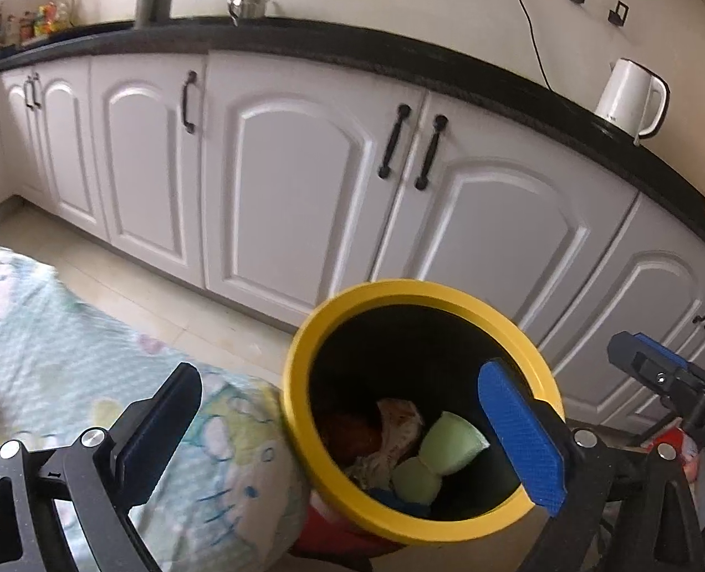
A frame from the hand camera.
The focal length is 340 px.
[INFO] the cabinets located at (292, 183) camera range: 60.3cm
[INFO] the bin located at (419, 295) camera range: 37.7cm
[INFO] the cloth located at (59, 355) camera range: 16.2cm
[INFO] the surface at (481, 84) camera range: 39.9cm
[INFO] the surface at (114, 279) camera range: 91.6cm
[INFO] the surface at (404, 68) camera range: 41.8cm
